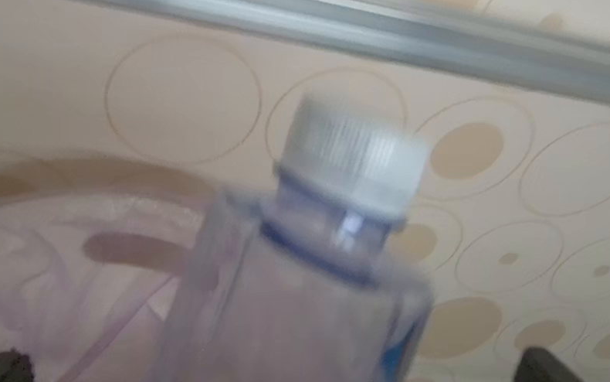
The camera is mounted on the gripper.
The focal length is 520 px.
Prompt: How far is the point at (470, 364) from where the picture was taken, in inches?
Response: around 25.8 in

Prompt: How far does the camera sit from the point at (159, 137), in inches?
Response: around 14.1 in

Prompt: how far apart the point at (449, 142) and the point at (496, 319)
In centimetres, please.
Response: around 26.3 cm

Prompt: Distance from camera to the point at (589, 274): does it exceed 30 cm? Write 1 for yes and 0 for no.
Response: 1

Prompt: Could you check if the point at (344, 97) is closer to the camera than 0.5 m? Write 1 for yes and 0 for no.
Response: 1

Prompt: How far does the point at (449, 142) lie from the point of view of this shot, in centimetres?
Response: around 40.9 cm

